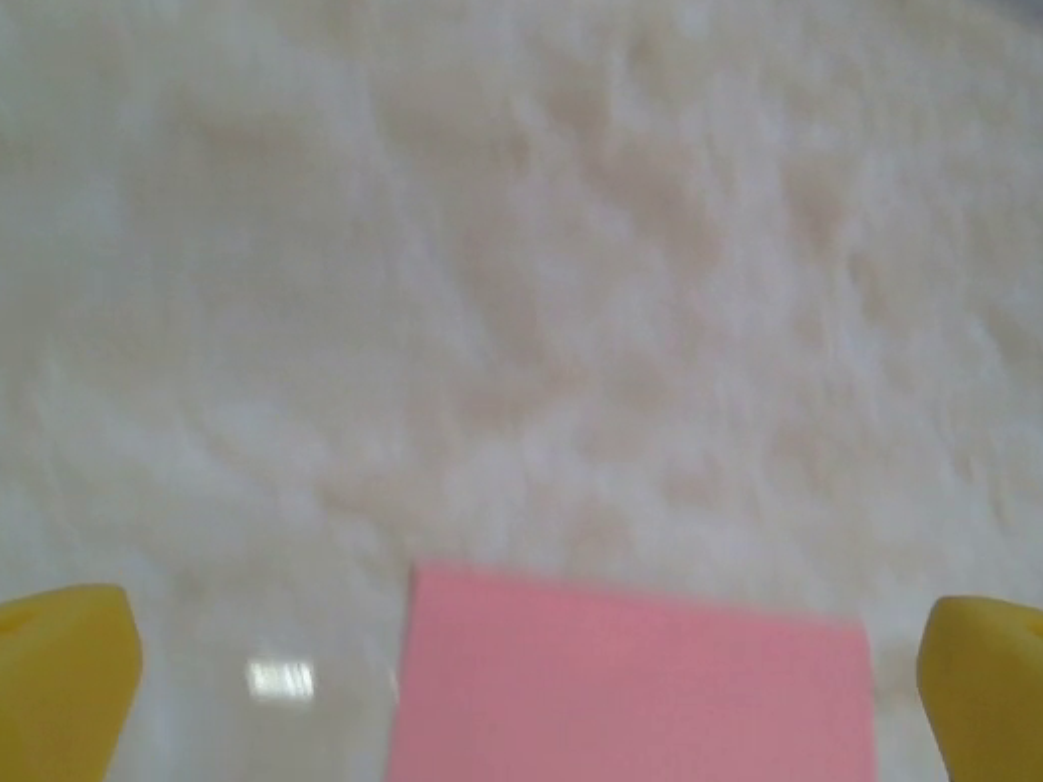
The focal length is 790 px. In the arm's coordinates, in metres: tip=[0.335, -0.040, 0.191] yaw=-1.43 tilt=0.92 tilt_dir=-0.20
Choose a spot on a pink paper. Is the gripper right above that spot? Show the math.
Pink paper: at (557, 700)
Going straight down, the gripper lands at: (296, 648)
Gap right in the image ≈ 0.089 m
Gap up in the image ≈ -0.015 m
Image right, in the arm's axes = (cos(yaw), sin(yaw)) = (cos(-1.43), sin(-1.43)) = (0.140, -0.990)
Image up, in the arm's axes = (-sin(yaw), cos(yaw)) = (0.990, 0.140)
Move = gap right × image right + gap up × image up = 0.089 × (0.140, -0.990) + (-0.015) × (0.990, 0.140) = (-0.002, -0.090) m
New position = tip + move = (0.335, -0.040) + (-0.002, -0.090) = (0.333, -0.130) m
Length of the move = √((-0.002)² + (-0.090)²) = 0.090 m
Lined up (within 0.02 m)? 0.090 ≥ 0.02, so no
